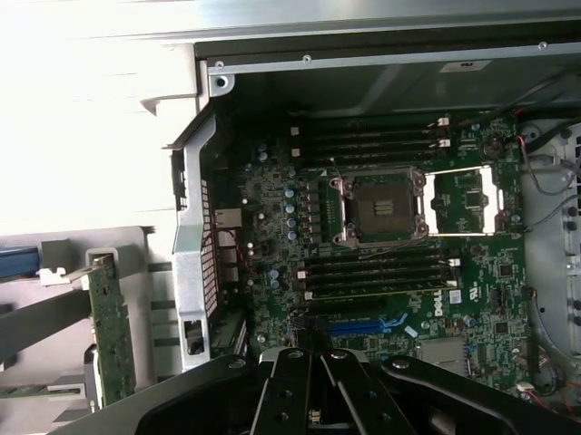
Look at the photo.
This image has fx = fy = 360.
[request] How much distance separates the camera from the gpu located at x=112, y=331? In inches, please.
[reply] 12.2 in
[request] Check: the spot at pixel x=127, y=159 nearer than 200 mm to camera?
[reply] no
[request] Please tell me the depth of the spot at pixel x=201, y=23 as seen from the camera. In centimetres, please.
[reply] 19.6 cm
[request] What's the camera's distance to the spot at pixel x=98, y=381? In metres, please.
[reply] 0.290 m
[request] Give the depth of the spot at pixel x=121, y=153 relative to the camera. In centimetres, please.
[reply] 36.7 cm
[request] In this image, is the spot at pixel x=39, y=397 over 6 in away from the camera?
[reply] yes
